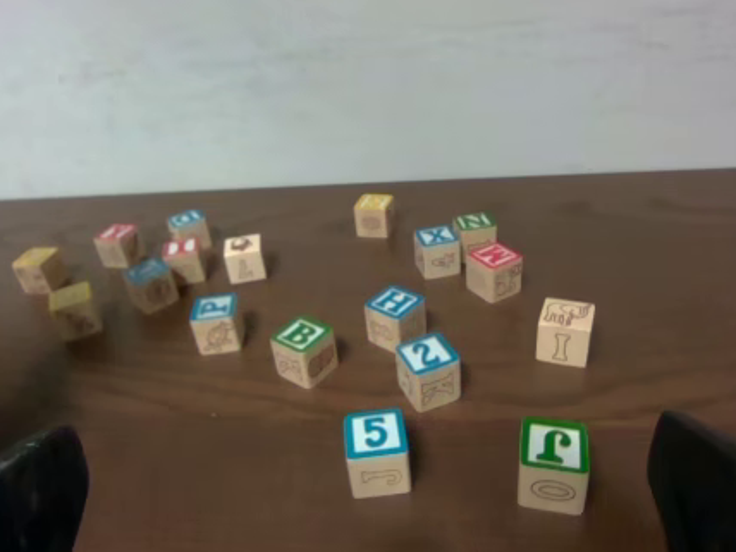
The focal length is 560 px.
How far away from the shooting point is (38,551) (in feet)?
0.263

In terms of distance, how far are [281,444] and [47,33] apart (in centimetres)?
52.7

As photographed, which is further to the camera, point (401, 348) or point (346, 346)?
point (346, 346)

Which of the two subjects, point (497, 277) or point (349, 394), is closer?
point (349, 394)

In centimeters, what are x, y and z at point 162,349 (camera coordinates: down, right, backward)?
(5.4, -14.9, -40.2)

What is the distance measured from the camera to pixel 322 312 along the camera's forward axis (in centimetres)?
42.1

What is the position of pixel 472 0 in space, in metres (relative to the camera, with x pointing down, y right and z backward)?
(-0.256, 0.096, -0.515)

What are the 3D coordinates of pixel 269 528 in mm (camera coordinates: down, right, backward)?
(123, -48, -272)

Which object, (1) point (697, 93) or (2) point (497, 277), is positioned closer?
(2) point (497, 277)

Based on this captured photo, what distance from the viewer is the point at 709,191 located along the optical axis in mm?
526

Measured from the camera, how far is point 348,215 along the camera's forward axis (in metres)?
0.556

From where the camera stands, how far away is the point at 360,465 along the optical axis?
268 millimetres

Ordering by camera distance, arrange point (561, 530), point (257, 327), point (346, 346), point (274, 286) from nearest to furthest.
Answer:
1. point (561, 530)
2. point (346, 346)
3. point (257, 327)
4. point (274, 286)

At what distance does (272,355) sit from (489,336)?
148 millimetres

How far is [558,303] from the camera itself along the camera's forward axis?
350mm

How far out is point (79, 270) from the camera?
51.9 cm

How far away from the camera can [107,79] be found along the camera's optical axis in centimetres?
59.7

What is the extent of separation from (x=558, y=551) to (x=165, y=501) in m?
0.195

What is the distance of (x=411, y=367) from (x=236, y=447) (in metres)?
0.110

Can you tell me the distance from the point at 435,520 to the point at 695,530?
0.200m

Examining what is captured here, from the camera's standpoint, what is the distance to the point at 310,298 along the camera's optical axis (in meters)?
0.439

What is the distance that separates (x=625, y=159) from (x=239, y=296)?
0.413 meters

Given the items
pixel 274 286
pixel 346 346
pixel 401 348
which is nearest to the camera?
pixel 401 348
